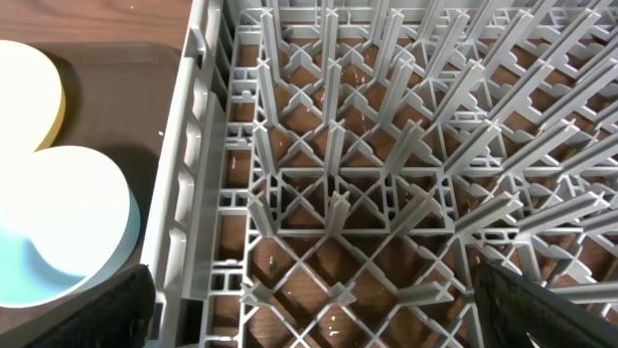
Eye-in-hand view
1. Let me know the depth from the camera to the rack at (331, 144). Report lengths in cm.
23.9 cm
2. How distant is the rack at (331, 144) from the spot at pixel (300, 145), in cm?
6.7 cm
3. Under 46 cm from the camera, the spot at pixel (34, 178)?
Yes
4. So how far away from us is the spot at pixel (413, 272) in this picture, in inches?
10.5 in
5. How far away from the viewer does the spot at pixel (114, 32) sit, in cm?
37.4 cm
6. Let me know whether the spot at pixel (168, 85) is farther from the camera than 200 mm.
Yes
